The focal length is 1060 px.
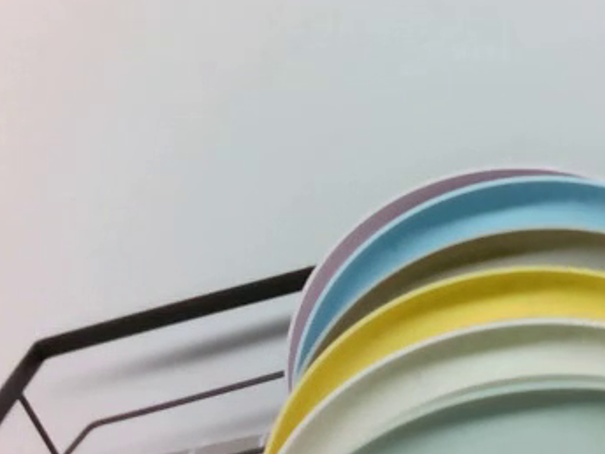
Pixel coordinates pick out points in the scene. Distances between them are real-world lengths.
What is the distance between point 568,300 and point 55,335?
1.414 feet

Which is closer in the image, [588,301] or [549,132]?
[588,301]

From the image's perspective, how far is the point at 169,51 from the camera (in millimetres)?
542

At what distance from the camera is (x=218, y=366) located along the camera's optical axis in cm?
64.9

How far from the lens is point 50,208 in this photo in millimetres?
601

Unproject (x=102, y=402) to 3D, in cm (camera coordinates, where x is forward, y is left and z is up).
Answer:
(67.0, 12.2, -10.7)

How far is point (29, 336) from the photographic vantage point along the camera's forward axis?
0.651 metres

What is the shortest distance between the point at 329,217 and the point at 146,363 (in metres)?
0.158

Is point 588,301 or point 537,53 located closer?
point 588,301

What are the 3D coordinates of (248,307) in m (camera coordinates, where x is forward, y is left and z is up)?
(0.625, 0.031, -0.047)

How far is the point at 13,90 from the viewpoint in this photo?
566 mm

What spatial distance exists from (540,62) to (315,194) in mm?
139

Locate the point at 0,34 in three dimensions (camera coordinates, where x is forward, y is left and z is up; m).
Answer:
(0.549, 0.149, 0.096)

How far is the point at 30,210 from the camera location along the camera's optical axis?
604 mm

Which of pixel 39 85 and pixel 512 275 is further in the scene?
pixel 39 85

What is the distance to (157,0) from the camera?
529 millimetres

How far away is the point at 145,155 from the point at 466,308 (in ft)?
1.072

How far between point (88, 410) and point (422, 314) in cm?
43.0

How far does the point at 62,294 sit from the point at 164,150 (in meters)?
0.119

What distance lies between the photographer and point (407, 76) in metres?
0.533

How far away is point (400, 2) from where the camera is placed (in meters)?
0.513
